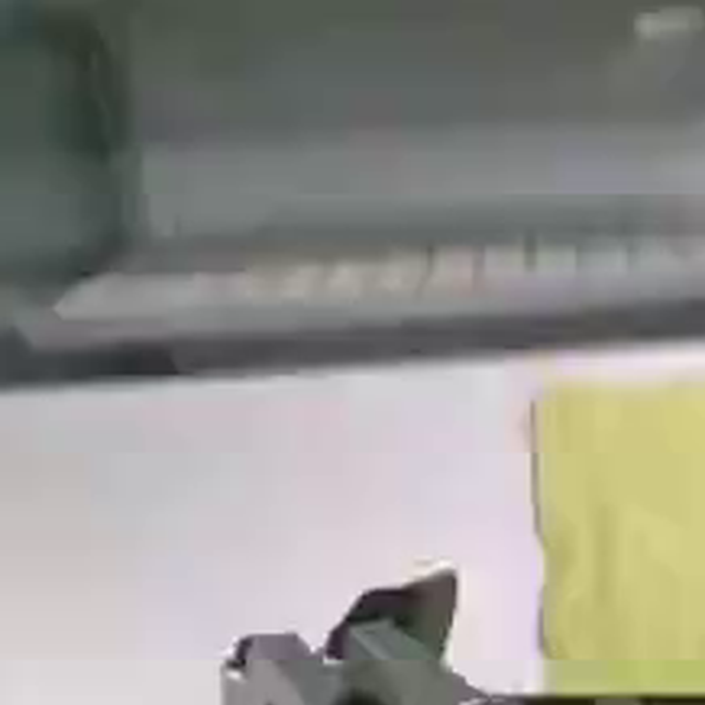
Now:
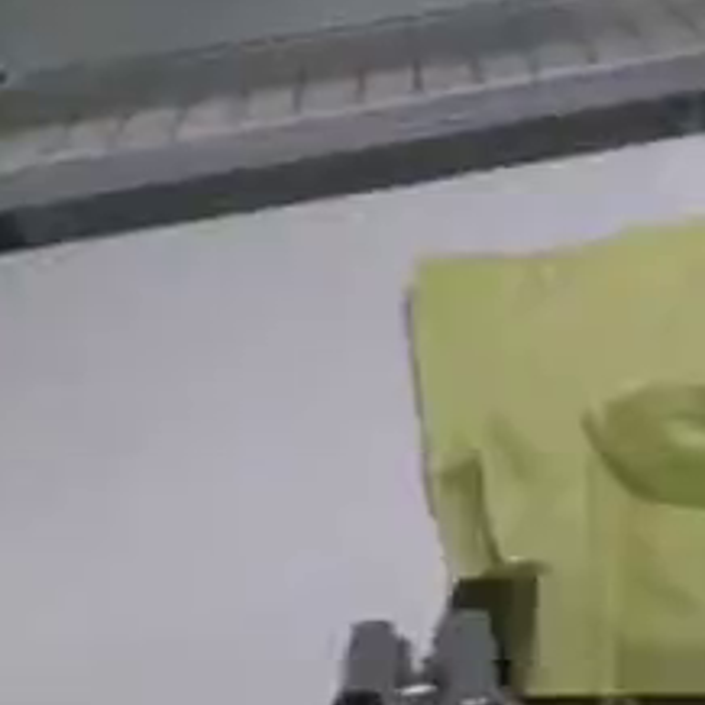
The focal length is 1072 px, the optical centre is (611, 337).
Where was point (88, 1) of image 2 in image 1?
[263, 169]
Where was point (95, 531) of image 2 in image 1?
[251, 586]
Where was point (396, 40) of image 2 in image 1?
[516, 223]
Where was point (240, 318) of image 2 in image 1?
[366, 446]
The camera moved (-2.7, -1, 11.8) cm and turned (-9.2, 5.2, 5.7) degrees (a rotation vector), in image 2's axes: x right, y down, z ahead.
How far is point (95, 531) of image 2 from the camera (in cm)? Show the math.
Match in image 1: (251, 586)
Lens distortion: small
Corrected for the turn = (251, 586) rotated by (9.2, -5.2, -5.7) degrees = (169, 454)
Shift in y = 454 - 531 = -77 px
Pixels from centre = 454 - 337 = 117 px
Depth = (focal length * move down - pixels from centre * move ahead) / shift = (1072 * (-1) - 117 * 11.8) / (-77) = (-1072 - 1380.6) / (-77) = -2452.6 / (-77) = 31.9 cm
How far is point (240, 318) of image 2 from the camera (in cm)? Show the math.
Match in image 1: (366, 446)
Lens distortion: small
Corrected for the turn = (366, 446) rotated by (9.2, -5.2, -5.7) degrees = (267, 303)
Shift in x = 267 - 240 = 27 px
Pixels from centre = 267 - 611 = -344 px
Depth = (focal length * move right - pixels from centre * move ahead) / shift = (1072 * (-2.7) - (-344) * 11.8) / 27 = (-2894.4 - (-4059.2)) / 27 = 1164.8 / 27 = 43.1 cm
